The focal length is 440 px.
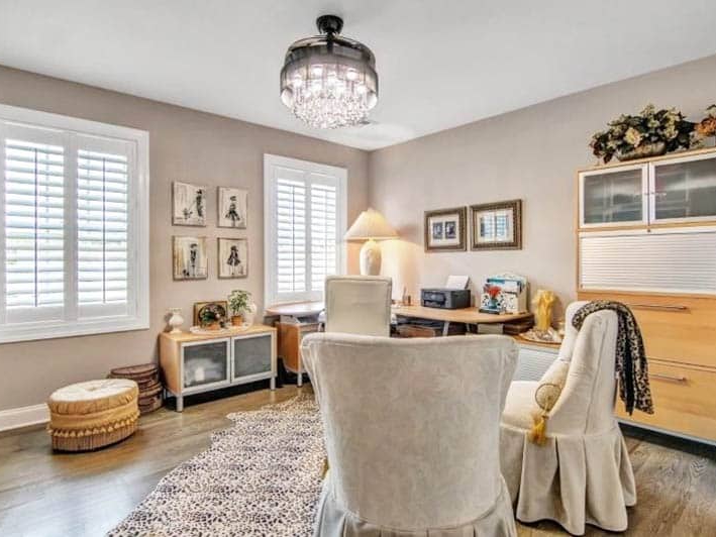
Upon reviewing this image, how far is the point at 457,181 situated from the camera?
171 inches

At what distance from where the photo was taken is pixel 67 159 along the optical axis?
3.25 metres

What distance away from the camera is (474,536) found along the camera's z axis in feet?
4.39

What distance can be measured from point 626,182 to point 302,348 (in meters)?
2.57

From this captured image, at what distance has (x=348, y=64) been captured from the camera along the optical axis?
226 centimetres

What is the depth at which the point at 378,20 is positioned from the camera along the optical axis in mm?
2414

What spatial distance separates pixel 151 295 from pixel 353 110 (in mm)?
2374

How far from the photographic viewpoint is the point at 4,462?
8.41 ft

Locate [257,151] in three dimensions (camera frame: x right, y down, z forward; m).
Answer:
(-0.99, -1.15, 4.30)

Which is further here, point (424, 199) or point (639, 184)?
point (424, 199)

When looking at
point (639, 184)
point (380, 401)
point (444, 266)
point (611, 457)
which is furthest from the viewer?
point (444, 266)

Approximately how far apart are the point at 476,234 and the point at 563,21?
80.9 inches

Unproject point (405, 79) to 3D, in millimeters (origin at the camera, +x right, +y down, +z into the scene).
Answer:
(349, -1389, 3198)

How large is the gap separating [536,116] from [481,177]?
700 mm

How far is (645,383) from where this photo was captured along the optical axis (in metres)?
2.02

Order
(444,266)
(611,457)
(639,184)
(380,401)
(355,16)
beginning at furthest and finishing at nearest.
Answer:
(444,266)
(639,184)
(355,16)
(611,457)
(380,401)

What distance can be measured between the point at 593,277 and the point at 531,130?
1.46m

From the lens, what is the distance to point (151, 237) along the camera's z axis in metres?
3.66

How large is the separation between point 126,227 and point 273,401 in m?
1.86

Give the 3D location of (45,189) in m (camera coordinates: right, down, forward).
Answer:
(-2.25, -0.57, 3.15)

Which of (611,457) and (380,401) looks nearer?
(380,401)

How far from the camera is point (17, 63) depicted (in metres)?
2.97

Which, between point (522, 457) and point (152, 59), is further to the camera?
point (152, 59)
